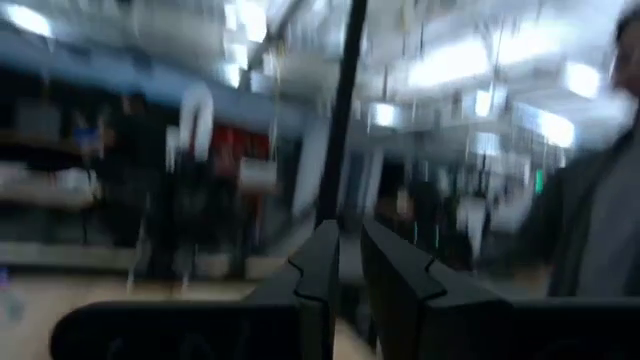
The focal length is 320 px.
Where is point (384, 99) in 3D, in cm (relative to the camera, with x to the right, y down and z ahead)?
(71.9, -96.5, 373.8)

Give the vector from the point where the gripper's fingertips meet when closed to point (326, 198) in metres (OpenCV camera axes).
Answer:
(0.001, 0.020, 0.713)

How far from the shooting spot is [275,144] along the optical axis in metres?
4.152

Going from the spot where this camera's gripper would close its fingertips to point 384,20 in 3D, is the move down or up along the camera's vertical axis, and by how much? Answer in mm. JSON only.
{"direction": "up", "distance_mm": 1528}

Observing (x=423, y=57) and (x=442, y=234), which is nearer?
(x=423, y=57)

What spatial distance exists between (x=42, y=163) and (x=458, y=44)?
4.258 meters

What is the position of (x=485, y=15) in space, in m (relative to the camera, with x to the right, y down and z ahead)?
(1.393, -1.429, 2.733)

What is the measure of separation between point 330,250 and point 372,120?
3.997m

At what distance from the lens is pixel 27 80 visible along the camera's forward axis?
11.092ft

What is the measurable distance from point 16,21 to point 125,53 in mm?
974

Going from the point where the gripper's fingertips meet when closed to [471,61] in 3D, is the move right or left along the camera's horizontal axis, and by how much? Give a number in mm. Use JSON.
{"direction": "right", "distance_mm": 1438}

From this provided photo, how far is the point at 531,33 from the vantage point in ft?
9.060

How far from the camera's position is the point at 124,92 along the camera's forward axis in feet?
12.112

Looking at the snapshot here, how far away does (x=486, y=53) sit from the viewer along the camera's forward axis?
3.015 metres

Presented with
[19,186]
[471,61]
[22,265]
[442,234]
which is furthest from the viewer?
[442,234]

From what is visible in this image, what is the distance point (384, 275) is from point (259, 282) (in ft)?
2.585

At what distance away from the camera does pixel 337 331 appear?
656mm

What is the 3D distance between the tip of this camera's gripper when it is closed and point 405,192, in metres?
4.002

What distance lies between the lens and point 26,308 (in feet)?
1.726

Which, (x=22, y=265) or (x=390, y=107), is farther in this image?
(x=390, y=107)

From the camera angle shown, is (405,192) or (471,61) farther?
(405,192)

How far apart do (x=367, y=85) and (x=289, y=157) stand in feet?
4.375

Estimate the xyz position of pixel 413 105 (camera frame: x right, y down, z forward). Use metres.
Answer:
(1.055, -0.897, 3.738)

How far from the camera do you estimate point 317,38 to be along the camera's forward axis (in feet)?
11.170

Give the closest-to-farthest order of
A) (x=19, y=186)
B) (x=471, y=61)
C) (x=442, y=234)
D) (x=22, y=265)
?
1. (x=22, y=265)
2. (x=19, y=186)
3. (x=471, y=61)
4. (x=442, y=234)

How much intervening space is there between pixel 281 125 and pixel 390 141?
1395 millimetres

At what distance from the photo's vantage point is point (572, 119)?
333.9 cm
